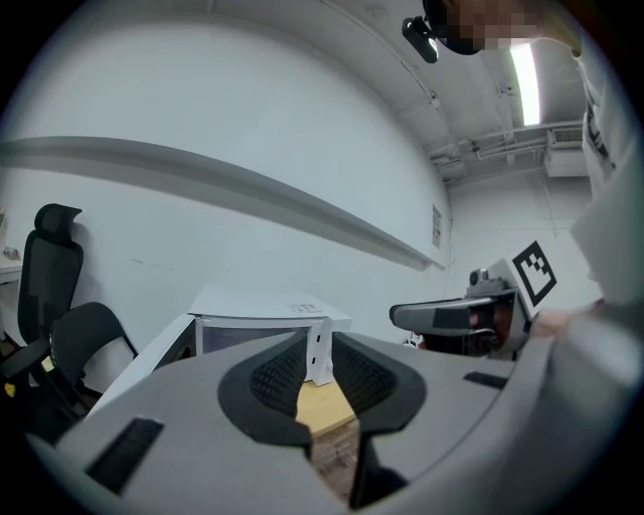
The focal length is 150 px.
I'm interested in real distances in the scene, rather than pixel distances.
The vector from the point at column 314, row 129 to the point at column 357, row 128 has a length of 48 centimetres.
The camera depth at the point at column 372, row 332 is 133 centimetres.
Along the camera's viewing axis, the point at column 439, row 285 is 215 centimetres out.
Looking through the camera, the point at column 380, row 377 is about 6 centimetres away.
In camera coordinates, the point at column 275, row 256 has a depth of 84 centimetres.
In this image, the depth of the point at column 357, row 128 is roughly 101 centimetres.
